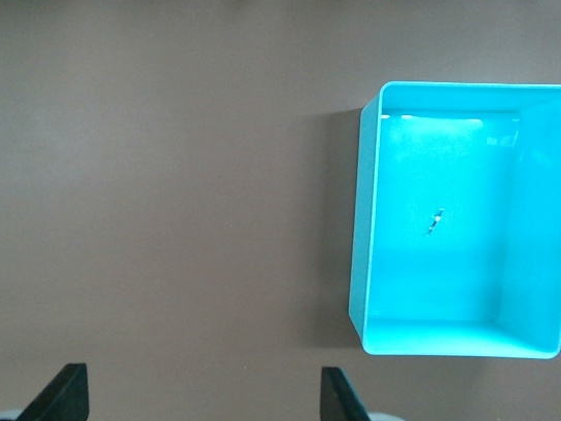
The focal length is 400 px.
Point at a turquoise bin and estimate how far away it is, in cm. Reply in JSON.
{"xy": [456, 270], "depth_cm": 56.8}
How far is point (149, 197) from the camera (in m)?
0.566
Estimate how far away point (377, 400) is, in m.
0.598
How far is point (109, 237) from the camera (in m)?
0.573
